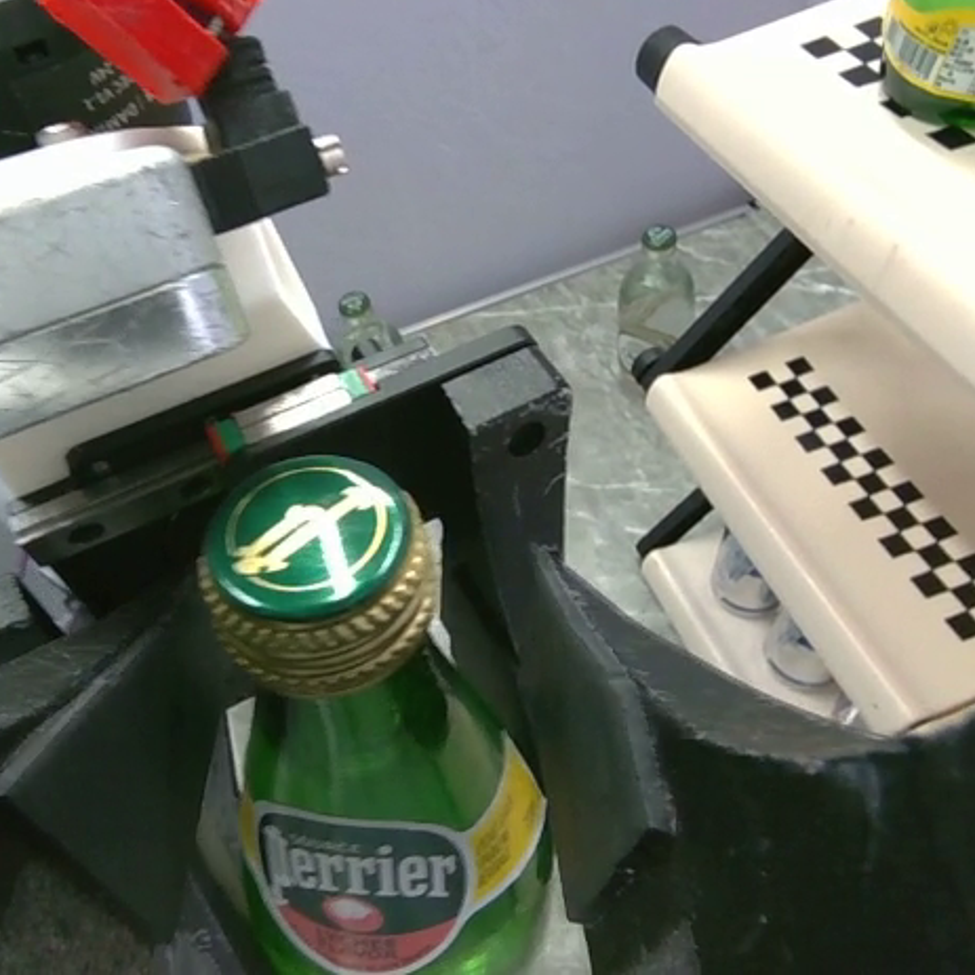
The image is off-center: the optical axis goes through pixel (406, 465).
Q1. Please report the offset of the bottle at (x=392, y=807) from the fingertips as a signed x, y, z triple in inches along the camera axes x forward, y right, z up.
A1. -0.8, 0.1, -1.4

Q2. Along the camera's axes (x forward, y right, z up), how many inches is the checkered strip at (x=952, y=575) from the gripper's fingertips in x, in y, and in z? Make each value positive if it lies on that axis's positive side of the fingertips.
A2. 9.8, 10.7, -1.4

